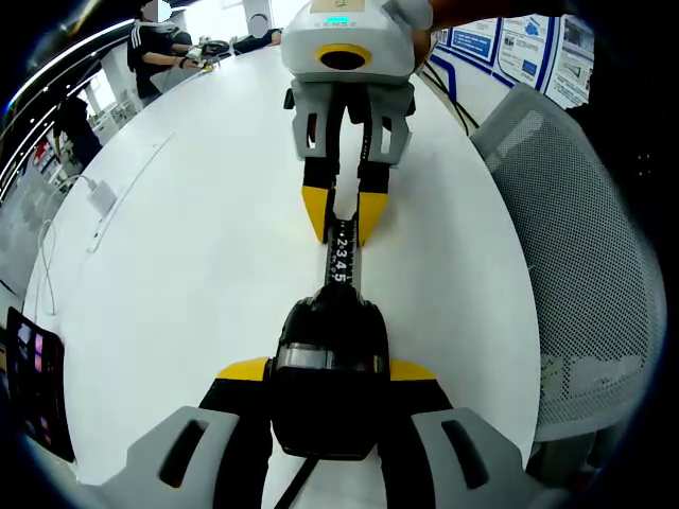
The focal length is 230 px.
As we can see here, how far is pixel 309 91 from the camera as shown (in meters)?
0.130

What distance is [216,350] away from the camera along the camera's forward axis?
16.0 cm

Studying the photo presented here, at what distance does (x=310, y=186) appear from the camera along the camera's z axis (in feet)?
0.546

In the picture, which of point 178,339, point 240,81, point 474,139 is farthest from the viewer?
point 240,81

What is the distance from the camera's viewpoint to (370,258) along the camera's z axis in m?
0.195

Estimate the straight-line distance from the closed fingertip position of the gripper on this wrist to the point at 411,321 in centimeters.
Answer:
8.0

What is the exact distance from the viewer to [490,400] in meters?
0.131

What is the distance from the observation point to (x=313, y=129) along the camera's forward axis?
151 millimetres

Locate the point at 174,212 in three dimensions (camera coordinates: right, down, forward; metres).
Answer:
(-0.199, -0.058, 0.227)

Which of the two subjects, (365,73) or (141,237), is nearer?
(365,73)

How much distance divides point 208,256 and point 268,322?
0.314 feet

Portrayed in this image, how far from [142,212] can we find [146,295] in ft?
0.456

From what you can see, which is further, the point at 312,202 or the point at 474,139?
the point at 474,139

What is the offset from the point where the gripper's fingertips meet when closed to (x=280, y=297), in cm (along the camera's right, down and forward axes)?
(-4.7, -2.7, 6.6)

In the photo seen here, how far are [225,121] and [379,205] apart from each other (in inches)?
14.36

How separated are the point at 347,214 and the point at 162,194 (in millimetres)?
262

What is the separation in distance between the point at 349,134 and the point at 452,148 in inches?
6.00

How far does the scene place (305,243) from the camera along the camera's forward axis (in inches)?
8.04

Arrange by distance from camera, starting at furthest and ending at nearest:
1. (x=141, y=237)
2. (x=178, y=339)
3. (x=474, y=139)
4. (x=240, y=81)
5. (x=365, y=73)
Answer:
(x=240, y=81) → (x=474, y=139) → (x=141, y=237) → (x=178, y=339) → (x=365, y=73)

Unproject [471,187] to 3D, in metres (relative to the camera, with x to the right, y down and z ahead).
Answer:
(0.172, -0.089, 0.231)

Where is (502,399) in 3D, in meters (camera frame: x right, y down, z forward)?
(0.153, 0.127, 0.129)

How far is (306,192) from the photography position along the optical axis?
0.557 ft

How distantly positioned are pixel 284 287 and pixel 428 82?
3.603 meters

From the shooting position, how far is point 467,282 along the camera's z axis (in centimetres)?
18.1

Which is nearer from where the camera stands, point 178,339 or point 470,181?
point 178,339

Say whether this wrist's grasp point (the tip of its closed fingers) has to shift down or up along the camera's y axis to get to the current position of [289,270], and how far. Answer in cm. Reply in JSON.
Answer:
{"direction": "up", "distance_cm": 4.8}

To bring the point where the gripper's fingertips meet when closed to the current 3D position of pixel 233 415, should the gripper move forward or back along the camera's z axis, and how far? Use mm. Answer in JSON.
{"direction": "back", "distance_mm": 57}
